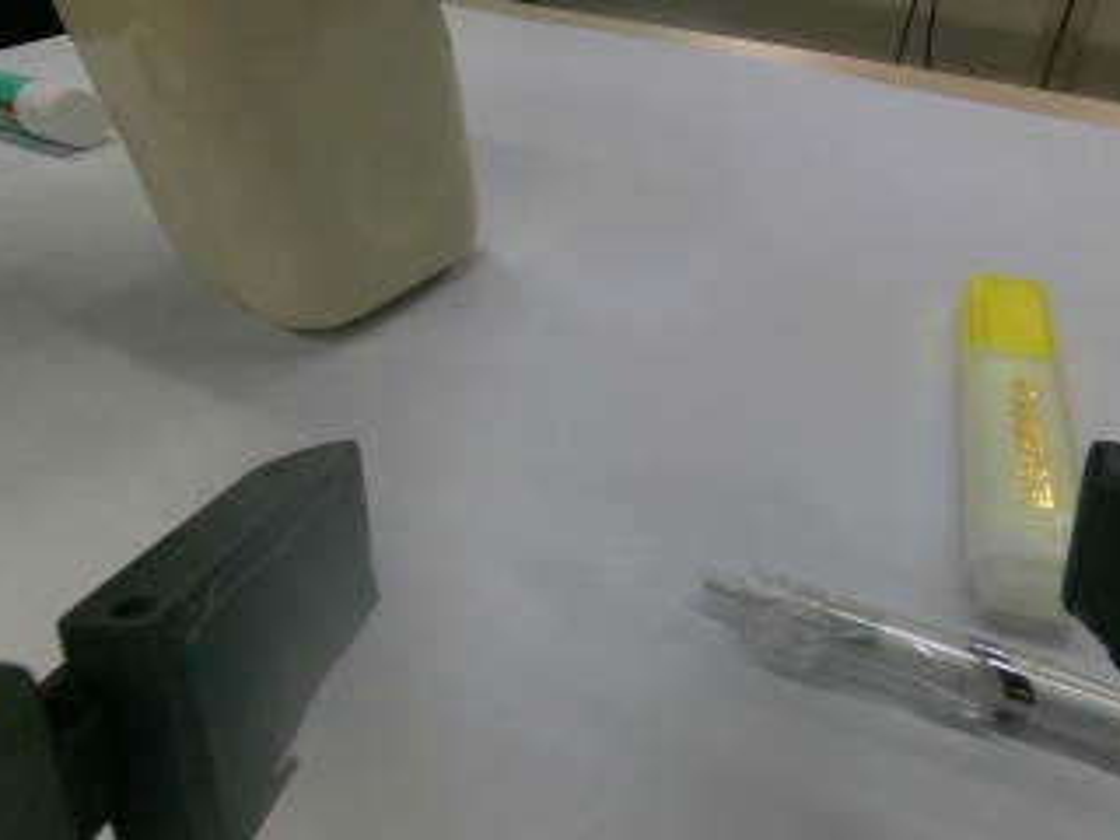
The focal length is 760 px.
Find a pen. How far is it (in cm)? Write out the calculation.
Location: (820, 635)
Edges: (968, 717), (991, 644)
Span in pixels = √((991 - 968)² + (717 - 644)²) = 77 px
Physical span ≈ 1.4 cm
Distance = focal length × physical span / span in pixels = 760 × 1.4 / 77 = 13.8 cm
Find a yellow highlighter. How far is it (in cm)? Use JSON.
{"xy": [1016, 435], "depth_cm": 17.7}
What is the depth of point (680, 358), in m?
0.224
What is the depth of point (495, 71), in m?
0.415
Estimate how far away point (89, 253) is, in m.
0.277
